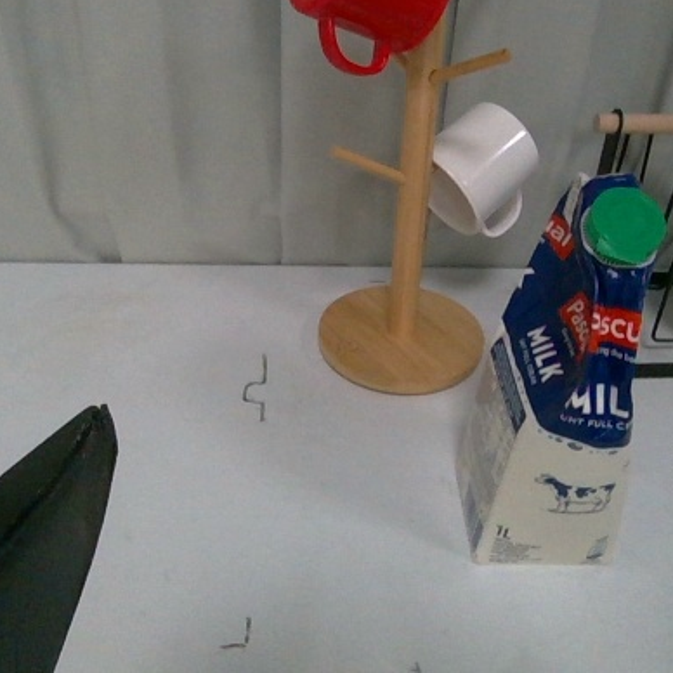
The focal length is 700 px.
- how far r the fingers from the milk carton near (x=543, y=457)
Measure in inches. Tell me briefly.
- 9.4 in away.
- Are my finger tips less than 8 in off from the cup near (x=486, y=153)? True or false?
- false
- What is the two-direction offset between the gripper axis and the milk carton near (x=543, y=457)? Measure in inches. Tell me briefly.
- Shift 3.6 in to the right and 6.4 in down.
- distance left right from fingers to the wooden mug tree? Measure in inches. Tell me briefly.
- Estimate: 2.0 in to the right.
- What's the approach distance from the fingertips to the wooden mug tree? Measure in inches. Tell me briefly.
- About 13.6 in, forward only.
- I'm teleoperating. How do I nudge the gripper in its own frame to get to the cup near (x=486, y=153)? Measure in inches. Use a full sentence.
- Move the gripper 4.0 in to the right, 3.7 in down and 14.1 in forward.
